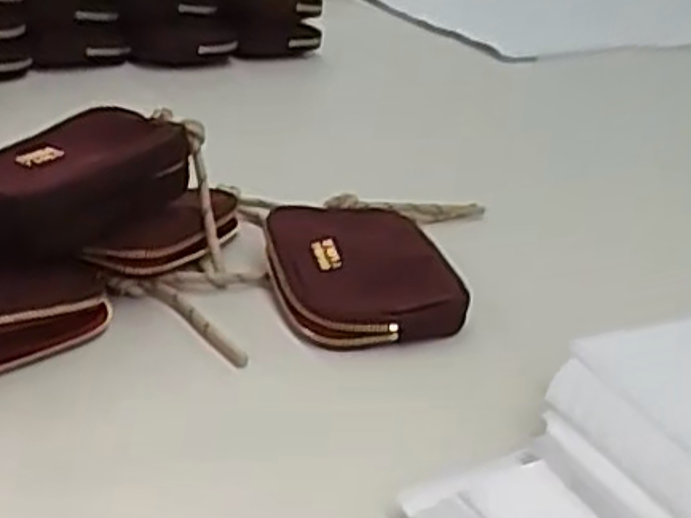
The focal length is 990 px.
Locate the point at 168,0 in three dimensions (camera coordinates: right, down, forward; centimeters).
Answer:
(-14.9, -21.7, 85.0)

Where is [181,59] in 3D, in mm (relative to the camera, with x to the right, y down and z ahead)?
(-139, -169, 853)

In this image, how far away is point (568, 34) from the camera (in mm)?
1331

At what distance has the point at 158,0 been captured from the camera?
0.843 metres

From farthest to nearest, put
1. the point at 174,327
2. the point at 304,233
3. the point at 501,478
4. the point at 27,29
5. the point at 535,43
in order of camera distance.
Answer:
the point at 535,43 → the point at 27,29 → the point at 304,233 → the point at 174,327 → the point at 501,478

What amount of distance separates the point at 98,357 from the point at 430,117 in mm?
566

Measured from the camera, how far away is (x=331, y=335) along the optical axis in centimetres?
47.3

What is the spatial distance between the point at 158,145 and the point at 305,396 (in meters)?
0.153

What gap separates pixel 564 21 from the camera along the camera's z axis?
4.406ft

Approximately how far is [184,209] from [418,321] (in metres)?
0.148

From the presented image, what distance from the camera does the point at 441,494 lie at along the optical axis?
0.363 meters

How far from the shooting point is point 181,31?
855 mm

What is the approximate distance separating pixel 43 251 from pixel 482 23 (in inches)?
36.83

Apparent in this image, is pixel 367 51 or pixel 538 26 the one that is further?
pixel 538 26

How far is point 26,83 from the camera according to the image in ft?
2.618

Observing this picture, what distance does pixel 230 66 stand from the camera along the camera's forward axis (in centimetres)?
88.7

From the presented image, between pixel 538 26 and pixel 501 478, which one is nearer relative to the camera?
pixel 501 478

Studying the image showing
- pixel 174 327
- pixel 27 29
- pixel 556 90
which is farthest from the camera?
pixel 556 90

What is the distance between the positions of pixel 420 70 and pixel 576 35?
1.499ft

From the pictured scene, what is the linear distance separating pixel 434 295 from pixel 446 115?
51.6cm

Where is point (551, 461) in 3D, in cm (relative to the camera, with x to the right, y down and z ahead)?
(7.9, 7.8, 37.7)

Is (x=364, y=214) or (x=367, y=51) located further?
(x=367, y=51)

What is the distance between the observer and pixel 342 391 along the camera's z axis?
1.447ft
